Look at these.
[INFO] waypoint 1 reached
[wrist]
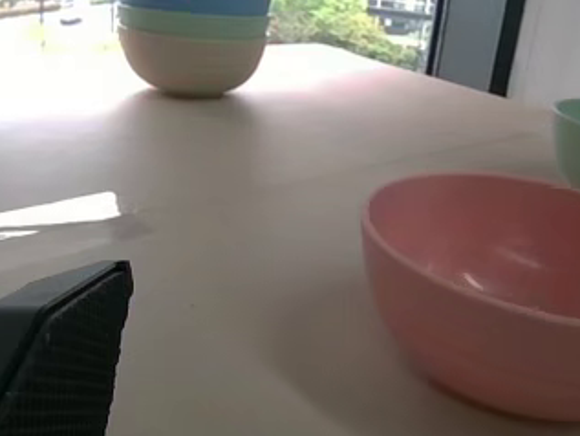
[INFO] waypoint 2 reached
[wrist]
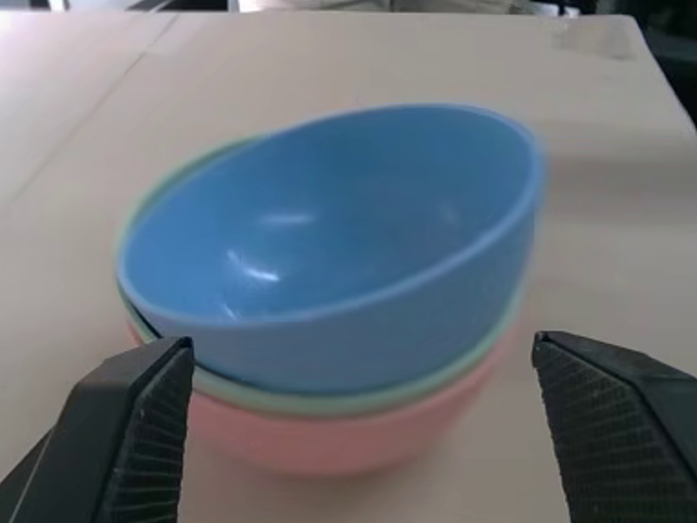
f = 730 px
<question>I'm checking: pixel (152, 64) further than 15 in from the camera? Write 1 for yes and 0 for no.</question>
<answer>1</answer>
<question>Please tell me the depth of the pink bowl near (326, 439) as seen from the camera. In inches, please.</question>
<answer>7.6</answer>
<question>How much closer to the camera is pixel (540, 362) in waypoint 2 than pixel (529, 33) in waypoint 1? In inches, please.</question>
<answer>44.6</answer>
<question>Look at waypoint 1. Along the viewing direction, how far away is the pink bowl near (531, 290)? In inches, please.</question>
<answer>11.6</answer>
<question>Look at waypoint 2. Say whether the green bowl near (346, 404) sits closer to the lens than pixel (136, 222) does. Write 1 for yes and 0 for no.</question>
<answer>1</answer>
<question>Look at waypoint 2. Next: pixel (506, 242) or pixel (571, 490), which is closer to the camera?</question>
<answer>pixel (571, 490)</answer>
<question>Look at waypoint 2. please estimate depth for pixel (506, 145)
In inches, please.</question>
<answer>9.1</answer>
